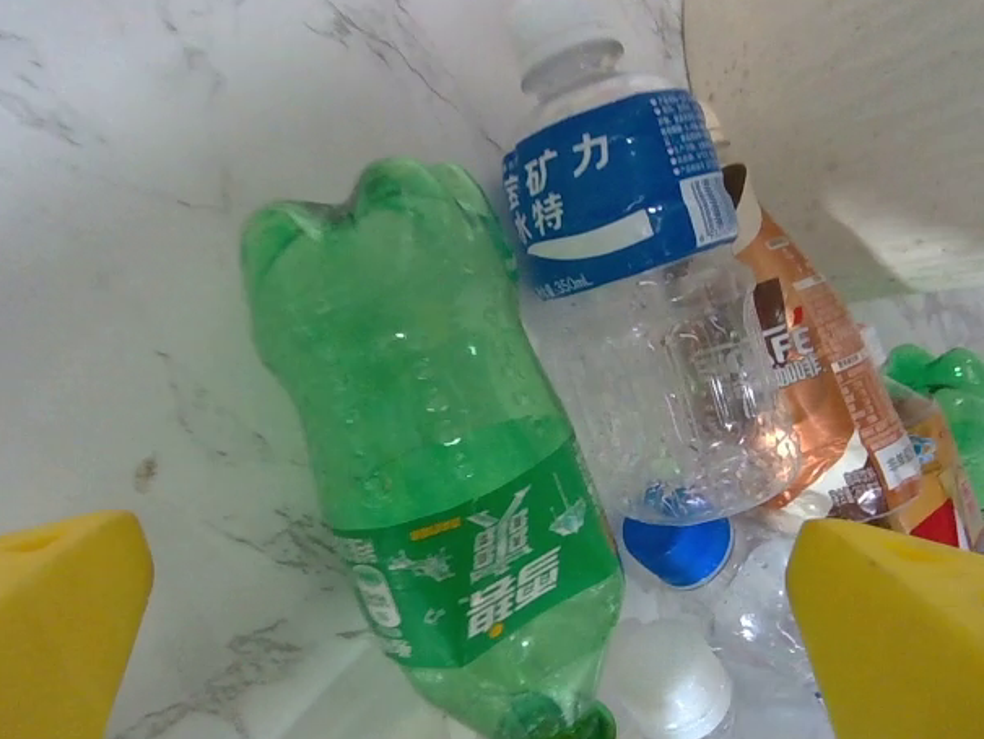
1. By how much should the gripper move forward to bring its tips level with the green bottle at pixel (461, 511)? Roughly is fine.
23 millimetres
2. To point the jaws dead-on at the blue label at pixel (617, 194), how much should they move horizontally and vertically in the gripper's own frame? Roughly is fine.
right by 39 millimetres, up by 25 millimetres
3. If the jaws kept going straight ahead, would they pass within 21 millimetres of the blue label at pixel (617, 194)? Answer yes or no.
no
